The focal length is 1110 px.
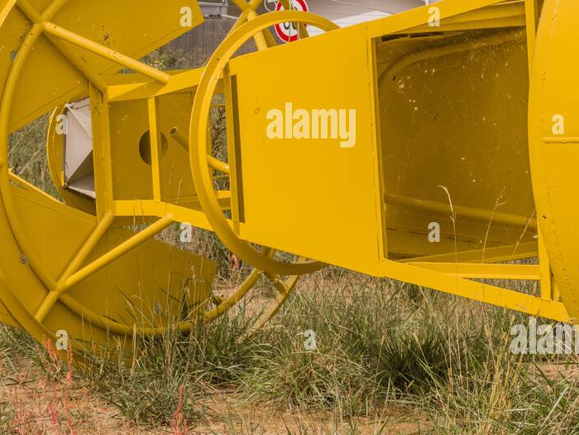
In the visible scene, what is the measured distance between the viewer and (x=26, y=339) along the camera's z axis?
6.41 metres

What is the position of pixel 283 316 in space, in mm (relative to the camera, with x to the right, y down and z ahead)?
(-36, 576, 6568)

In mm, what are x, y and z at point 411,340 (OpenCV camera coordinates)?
(618, 618, 5658)

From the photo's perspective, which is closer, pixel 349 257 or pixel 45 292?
pixel 349 257

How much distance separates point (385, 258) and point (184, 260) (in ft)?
7.45

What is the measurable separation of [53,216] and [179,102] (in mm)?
1026

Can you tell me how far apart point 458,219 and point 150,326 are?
1831 mm

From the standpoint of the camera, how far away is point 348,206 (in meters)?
4.59

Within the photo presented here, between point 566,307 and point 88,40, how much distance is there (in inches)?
125

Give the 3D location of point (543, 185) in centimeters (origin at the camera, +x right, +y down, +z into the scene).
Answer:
(84, -11, 368)

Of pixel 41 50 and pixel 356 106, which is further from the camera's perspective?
pixel 41 50

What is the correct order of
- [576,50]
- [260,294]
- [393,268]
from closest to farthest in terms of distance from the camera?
[576,50]
[393,268]
[260,294]

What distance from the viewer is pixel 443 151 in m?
5.67

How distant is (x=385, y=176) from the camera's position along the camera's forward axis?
5.61 meters

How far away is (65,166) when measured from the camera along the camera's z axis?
6555 millimetres

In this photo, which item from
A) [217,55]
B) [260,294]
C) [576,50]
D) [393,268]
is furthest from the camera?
[260,294]

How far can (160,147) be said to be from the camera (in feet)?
20.5

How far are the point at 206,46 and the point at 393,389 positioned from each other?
57.7ft

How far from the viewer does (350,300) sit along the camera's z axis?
694 centimetres

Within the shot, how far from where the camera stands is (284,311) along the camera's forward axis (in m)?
6.65

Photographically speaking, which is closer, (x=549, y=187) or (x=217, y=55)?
(x=549, y=187)

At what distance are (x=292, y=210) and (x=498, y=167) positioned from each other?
139 centimetres

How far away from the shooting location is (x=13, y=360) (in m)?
6.25
